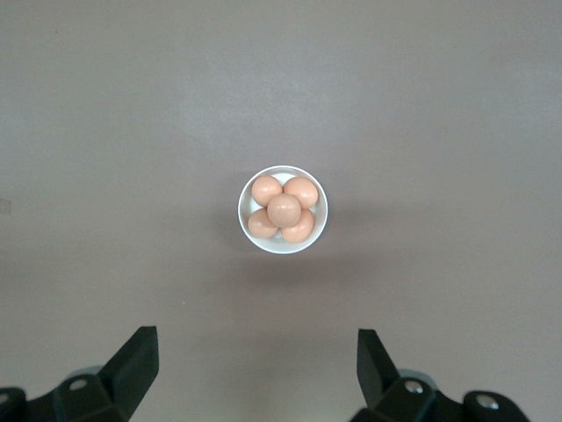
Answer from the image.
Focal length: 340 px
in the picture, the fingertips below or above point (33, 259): below
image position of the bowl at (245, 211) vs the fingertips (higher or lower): higher
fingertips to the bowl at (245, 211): 12.4 inches
